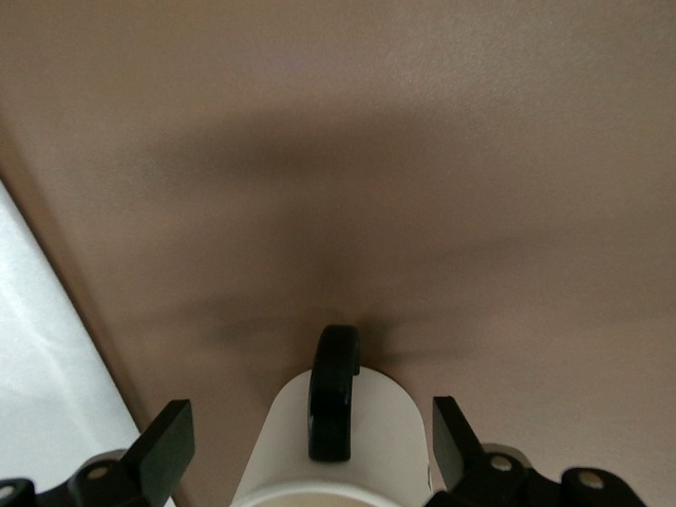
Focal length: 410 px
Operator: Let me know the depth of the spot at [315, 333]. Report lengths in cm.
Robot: 22.0 cm
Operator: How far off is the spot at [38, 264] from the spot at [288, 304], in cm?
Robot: 13.9 cm
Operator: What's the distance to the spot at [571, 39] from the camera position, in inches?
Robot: 6.5 in
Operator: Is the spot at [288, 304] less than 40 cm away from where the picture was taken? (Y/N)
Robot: Y
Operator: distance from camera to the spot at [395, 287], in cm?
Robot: 20.7 cm
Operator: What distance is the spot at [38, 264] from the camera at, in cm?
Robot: 22.1 cm
